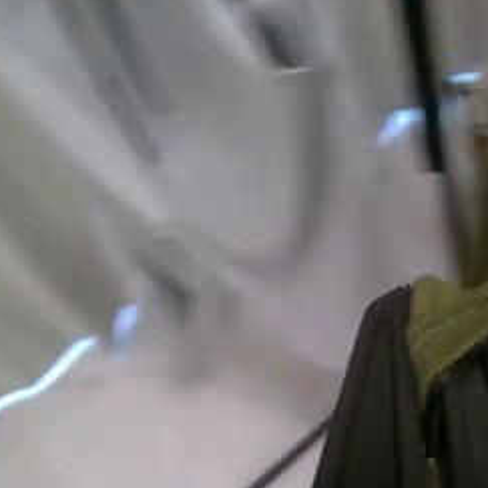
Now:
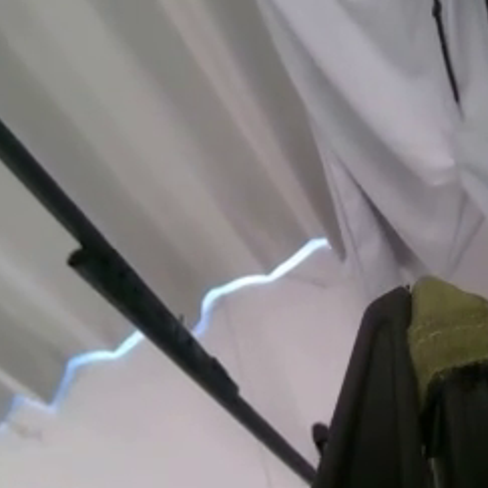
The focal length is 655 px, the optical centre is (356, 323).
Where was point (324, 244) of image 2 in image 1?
[91, 342]
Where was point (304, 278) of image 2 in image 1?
[74, 382]
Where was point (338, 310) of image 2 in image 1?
[122, 406]
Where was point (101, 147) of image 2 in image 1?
out of view
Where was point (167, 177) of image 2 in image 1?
out of view
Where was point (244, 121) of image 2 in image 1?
out of view
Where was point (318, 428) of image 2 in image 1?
out of view
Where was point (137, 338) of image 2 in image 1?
out of view
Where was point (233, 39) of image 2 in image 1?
out of view
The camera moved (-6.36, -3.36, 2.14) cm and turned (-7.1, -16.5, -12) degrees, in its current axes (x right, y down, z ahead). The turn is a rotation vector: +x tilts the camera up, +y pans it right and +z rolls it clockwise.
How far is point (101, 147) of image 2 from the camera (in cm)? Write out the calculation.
Match in image 1: out of view, so can't triangulate
Depth: about 120.9 cm
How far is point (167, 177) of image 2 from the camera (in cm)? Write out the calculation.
Match in image 1: out of view, so can't triangulate
Depth: about 129.6 cm
